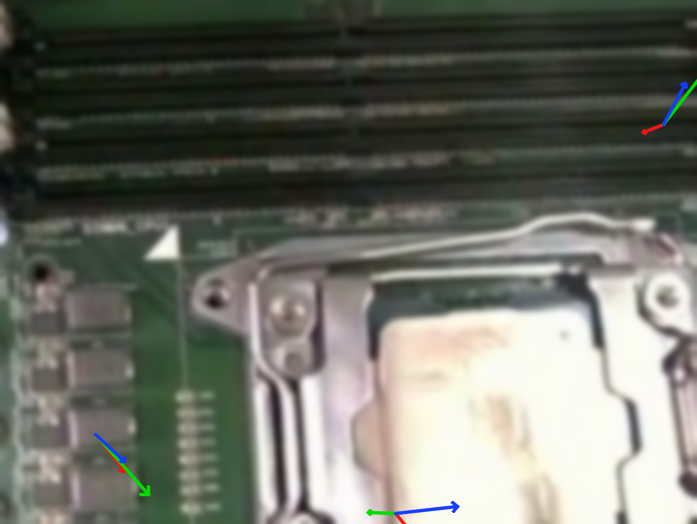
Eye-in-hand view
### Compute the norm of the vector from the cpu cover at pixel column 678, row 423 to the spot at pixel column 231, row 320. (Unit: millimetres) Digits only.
81

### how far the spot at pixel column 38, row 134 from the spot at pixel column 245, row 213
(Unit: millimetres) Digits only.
41

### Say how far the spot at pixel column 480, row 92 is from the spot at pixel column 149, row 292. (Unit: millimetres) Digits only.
75

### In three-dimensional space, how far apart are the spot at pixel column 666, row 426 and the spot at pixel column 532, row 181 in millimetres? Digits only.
50

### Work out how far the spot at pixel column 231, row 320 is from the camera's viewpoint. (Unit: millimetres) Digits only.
178

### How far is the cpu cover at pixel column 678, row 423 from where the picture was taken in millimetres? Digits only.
185

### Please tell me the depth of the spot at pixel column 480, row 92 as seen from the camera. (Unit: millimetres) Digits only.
196

